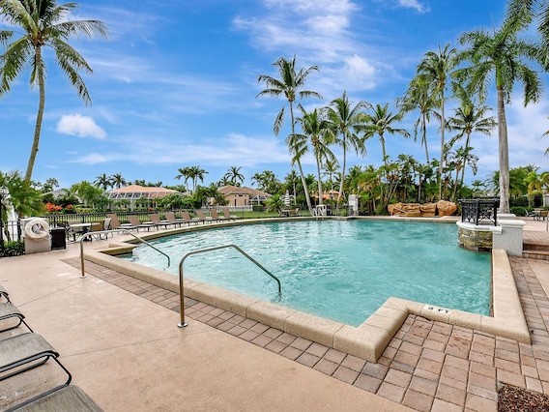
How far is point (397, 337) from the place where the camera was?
9.99ft

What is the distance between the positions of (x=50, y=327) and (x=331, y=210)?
71.5 feet

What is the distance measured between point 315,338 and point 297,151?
843 inches

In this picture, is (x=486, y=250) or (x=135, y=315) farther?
(x=486, y=250)

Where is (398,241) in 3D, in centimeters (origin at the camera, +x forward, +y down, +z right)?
(1138, 142, 501)

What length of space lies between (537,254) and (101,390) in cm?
918

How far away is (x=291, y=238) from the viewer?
41.6 ft

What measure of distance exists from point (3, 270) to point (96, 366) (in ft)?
18.9

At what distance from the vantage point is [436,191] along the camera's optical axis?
23.1 m

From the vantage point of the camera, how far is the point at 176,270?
284 inches

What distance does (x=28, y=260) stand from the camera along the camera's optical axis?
740cm

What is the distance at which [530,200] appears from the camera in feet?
83.4

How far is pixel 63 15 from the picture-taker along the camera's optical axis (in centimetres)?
1252

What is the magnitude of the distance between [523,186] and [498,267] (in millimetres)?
26532

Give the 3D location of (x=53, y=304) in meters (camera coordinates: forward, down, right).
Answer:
(4.17, 1.42, -3.20)

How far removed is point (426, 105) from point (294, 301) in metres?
24.6

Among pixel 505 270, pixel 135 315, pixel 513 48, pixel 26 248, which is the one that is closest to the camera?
pixel 135 315

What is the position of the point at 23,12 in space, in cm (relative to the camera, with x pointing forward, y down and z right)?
(1062, -715, -923)

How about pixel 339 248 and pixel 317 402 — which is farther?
pixel 339 248

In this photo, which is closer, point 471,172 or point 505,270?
point 505,270

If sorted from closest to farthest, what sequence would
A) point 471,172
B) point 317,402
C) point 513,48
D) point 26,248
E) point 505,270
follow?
point 317,402, point 505,270, point 26,248, point 513,48, point 471,172

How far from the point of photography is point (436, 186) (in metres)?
23.3

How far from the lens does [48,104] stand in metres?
12.9
